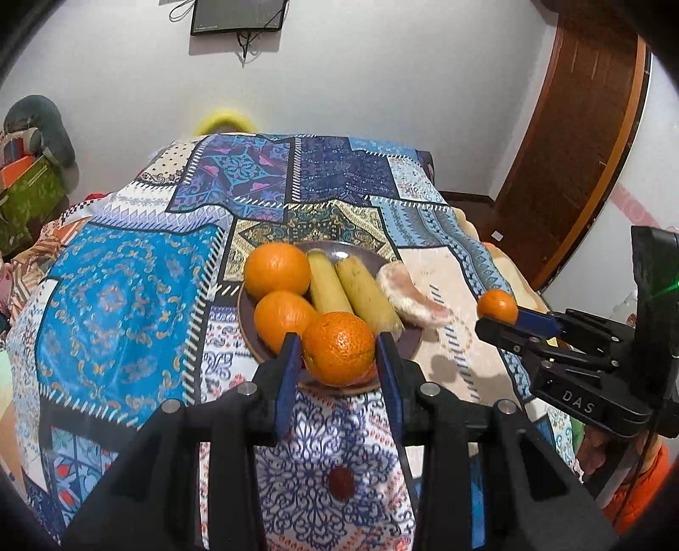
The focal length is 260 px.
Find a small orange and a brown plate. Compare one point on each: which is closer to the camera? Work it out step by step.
Small orange: at (338, 343), depth ≈ 11.0 cm
Brown plate: at (408, 343), depth ≈ 24.8 cm
Depths: 11.0 < 24.8
Answer: small orange
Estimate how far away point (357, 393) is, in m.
0.217
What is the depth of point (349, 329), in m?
0.114
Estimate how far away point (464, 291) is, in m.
0.336
